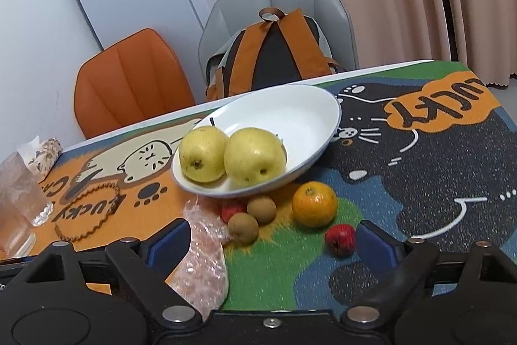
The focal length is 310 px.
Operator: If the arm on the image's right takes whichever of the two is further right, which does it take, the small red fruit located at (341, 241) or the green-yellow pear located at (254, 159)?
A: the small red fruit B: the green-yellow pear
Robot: A
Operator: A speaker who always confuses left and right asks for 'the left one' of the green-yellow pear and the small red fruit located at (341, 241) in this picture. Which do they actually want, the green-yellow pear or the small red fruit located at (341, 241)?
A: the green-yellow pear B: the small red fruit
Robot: B
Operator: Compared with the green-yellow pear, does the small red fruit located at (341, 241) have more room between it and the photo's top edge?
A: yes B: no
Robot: A
